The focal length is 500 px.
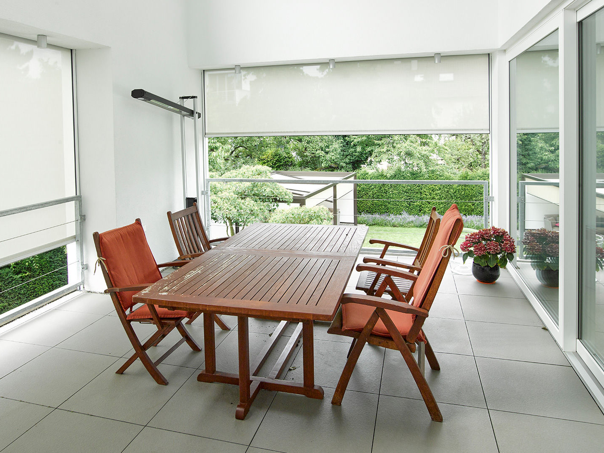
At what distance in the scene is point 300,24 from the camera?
20.0 ft

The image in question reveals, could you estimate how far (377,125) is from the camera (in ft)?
20.9

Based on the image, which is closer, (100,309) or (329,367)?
(329,367)

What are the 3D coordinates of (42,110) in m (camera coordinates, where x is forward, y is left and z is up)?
(4.36, 2.29, 1.03)

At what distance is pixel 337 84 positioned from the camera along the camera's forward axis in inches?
253

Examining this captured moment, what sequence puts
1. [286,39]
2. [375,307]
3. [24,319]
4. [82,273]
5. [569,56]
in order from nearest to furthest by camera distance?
1. [375,307]
2. [569,56]
3. [24,319]
4. [82,273]
5. [286,39]

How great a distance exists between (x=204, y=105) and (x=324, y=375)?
4792 mm

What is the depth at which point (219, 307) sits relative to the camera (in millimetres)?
2352

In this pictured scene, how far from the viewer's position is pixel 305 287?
269cm

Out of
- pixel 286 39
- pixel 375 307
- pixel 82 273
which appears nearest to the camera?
pixel 375 307

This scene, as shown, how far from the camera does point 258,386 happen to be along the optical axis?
2.77 meters

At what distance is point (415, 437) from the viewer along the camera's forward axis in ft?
7.91

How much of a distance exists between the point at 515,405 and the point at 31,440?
2.45 metres

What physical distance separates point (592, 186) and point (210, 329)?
2.38 meters

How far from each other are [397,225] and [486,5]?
5481 millimetres

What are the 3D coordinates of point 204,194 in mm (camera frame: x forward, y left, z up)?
(6785, 1335, 437)

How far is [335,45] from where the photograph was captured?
605 cm

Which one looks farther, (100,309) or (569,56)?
(100,309)

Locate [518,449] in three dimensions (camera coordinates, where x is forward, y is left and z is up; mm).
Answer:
(2317, -981, -1009)

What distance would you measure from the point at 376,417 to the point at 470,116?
14.9ft

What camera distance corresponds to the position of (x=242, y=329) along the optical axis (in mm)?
2630

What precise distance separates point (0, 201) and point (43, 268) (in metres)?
3.69

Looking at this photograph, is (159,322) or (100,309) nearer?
(159,322)
